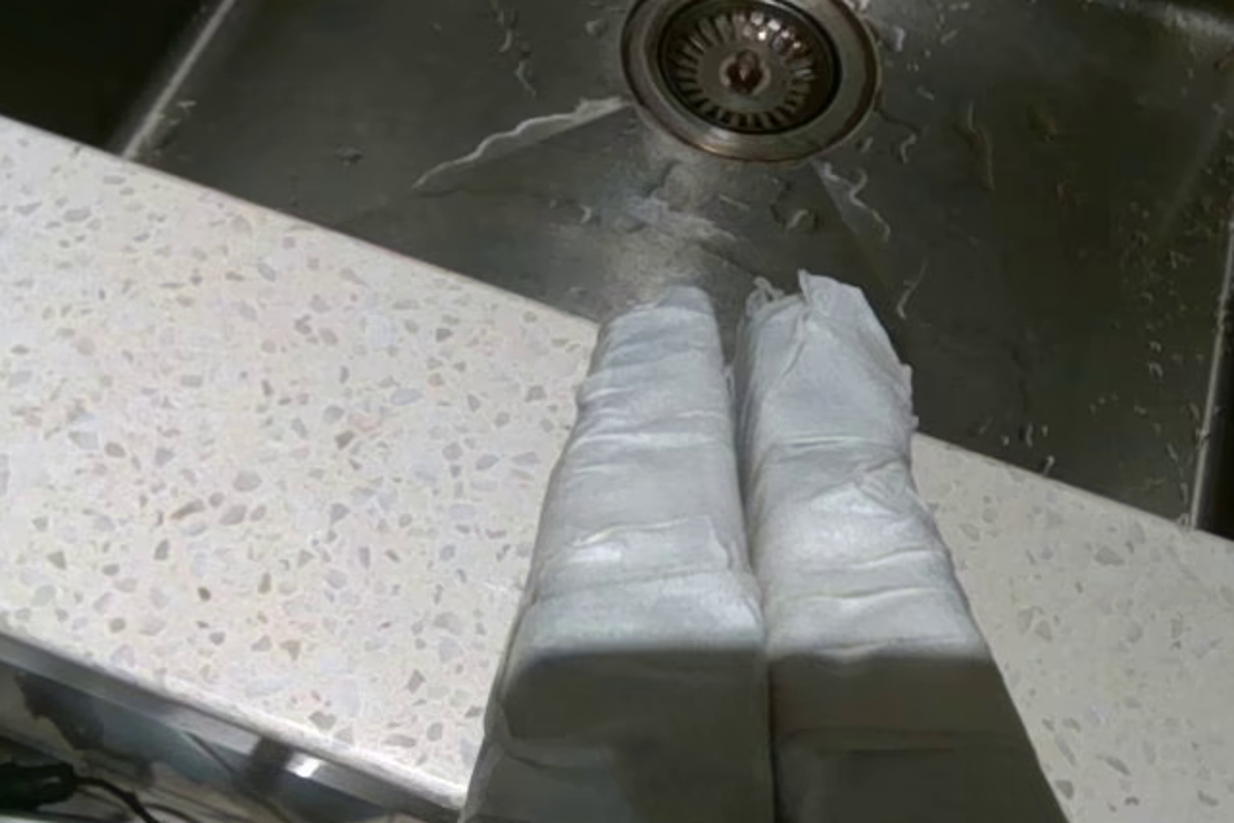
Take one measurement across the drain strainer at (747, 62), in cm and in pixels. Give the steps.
Real size ≈ 11.7 cm
Edge pixels: (625, 62), (873, 62)
Apparent size = 873 − 625 = 248 px
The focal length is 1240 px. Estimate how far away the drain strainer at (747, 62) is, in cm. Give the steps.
Depth = focal length × real size ÷ apparent size = 1240 × 11.7 ÷ 248 = 58.5 cm
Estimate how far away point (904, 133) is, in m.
0.559
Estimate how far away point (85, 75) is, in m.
0.484
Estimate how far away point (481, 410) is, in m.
0.239
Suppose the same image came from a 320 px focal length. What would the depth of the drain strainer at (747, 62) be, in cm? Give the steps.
Depth = focal length × real size ÷ apparent size = 320 × 11.7 ÷ 248 = 15.1 cm
